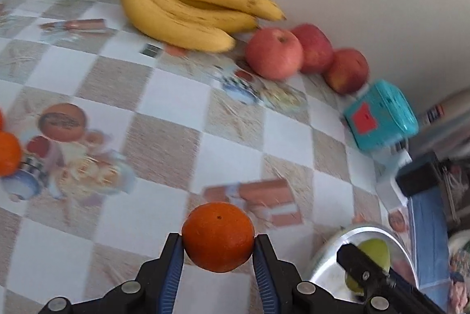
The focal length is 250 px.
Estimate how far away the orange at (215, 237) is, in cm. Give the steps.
Actual size ~ 3.3 cm
Edge pixels: (182, 237), (253, 237)
Size in the image = 253 - 182 = 71 px
Depth = focal length * actual size / size in the image = 250 * 3.3 / 71 = 11.6 cm
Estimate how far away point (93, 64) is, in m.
0.223
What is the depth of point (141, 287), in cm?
7.6
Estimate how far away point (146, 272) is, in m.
0.085
